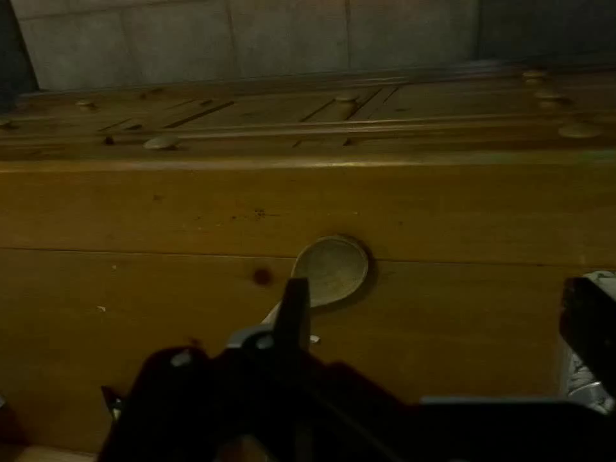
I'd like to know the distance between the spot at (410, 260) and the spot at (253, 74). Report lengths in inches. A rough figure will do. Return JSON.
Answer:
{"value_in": 40}
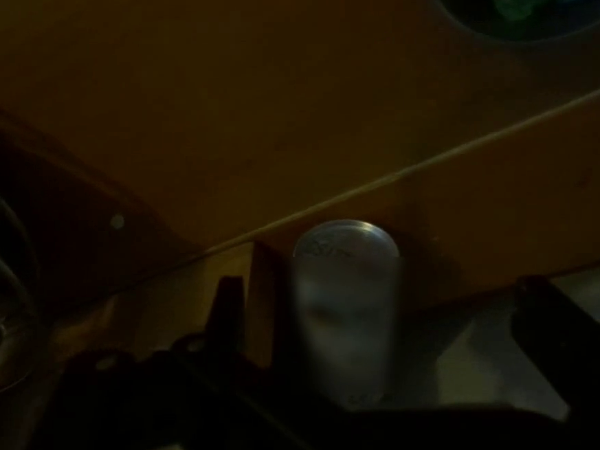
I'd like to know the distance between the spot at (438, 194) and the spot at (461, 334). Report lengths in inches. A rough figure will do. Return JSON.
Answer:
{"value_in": 4}
